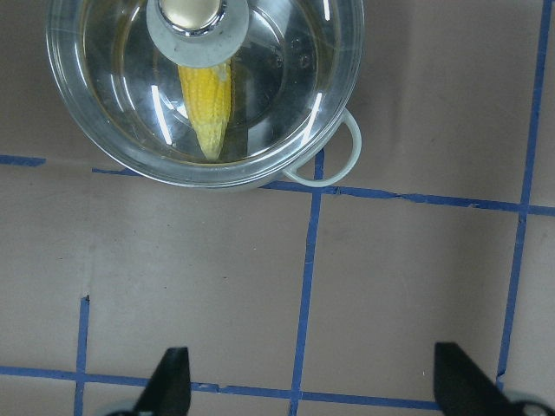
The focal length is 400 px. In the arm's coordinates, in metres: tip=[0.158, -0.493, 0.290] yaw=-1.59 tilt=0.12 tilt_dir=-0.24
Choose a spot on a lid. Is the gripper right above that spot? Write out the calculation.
Lid: pixel (157, 113)
Spot straight below the gripper: (284, 261)
Gap right in the image ≈ -0.123 m
Gap up in the image ≈ 0.155 m
Image right, in the arm's axes = (cos(yaw), sin(yaw)) = (cos(-1.59), sin(-1.59)) = (-0.019, -1.000)
Image up, in the arm's axes = (-sin(yaw), cos(yaw)) = (1.000, -0.019)
Move = gap right × image right + gap up × image up = -0.123 × (-0.019, -1.000) + 0.155 × (1.000, -0.019) = (0.157, 0.120) m
Target = tip + move = (0.158, -0.493) + (0.157, 0.120) = (0.315, -0.373) m
Length of the move = √(0.157² + 0.120²) = 0.198 m
Lined up (within 0.02 m)? 0.198 ≥ 0.02, so no
